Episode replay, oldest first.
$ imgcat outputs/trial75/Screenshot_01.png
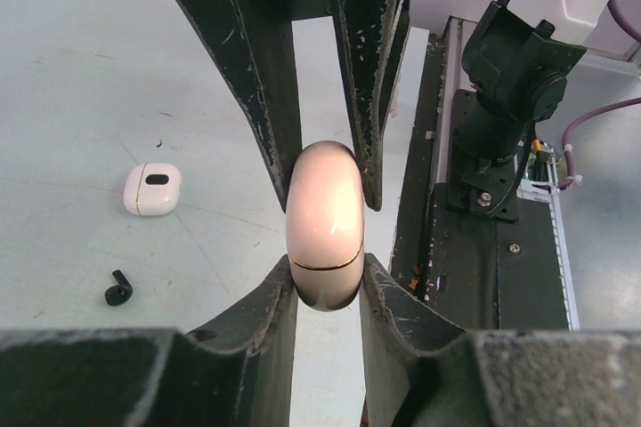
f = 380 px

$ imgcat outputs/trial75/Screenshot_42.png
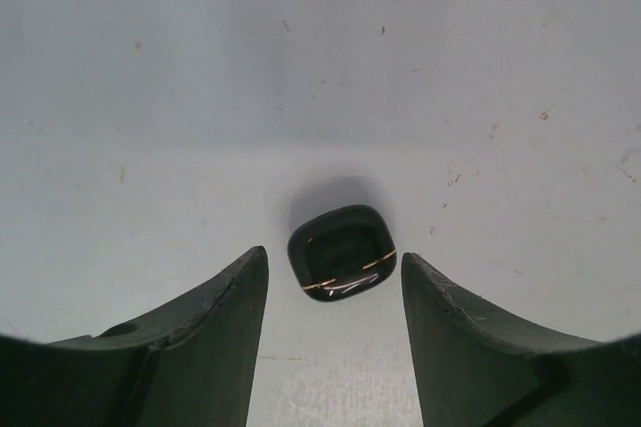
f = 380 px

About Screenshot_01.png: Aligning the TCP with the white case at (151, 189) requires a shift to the left.
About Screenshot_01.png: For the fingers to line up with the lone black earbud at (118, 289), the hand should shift 16 cm left.
